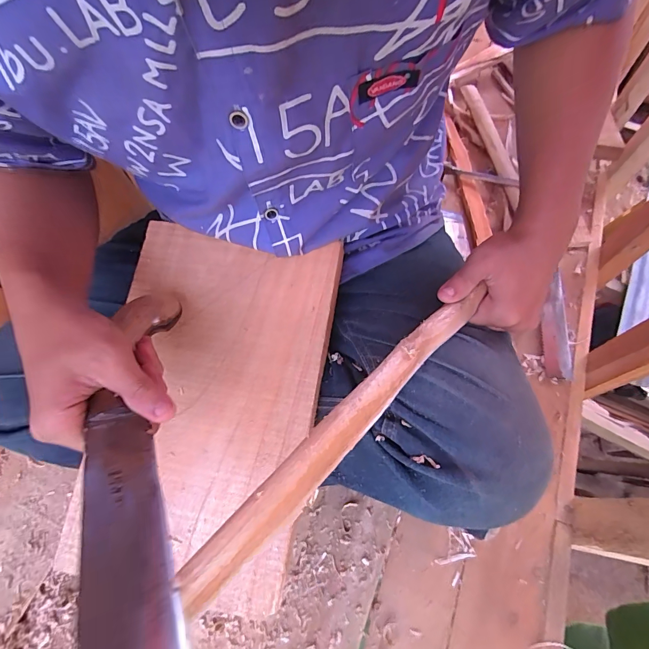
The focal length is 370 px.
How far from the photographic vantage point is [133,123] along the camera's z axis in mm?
249

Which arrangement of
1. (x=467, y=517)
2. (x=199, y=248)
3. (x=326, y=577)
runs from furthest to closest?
(x=326, y=577) → (x=199, y=248) → (x=467, y=517)

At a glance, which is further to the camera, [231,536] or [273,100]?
[273,100]

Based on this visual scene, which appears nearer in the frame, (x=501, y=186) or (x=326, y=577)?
(x=326, y=577)

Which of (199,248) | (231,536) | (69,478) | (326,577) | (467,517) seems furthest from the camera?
(69,478)

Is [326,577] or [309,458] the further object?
[326,577]

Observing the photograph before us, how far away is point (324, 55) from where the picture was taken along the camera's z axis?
209mm

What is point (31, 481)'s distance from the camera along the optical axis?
1.596ft

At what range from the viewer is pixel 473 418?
269 millimetres

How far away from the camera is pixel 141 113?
0.242 metres

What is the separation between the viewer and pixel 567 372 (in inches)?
20.07

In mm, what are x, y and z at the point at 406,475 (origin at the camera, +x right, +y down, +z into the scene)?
(61, 113, 275)

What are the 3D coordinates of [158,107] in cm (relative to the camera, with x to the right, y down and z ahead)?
(-10.6, -13.8, 23.4)

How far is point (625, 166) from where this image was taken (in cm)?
61.9

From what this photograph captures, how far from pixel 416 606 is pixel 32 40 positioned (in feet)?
1.871

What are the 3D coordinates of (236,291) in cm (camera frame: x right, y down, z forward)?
(-8.5, -3.2, 35.4)

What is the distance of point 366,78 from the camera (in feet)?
0.734

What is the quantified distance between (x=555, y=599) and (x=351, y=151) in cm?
50.1

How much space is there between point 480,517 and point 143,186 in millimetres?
432

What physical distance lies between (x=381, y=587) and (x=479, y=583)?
0.109m

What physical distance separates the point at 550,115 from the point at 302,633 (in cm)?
56.2

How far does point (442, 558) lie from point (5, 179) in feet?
1.890

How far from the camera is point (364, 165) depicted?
0.306m
